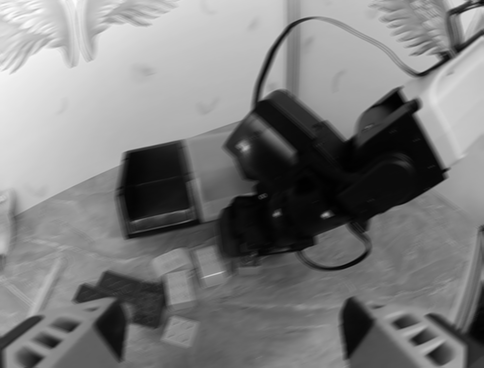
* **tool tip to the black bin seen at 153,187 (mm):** 434
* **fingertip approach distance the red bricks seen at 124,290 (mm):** 137
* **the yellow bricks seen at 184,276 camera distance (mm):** 310
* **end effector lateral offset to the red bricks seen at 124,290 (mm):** 143 to the left
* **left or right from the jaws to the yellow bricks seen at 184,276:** left
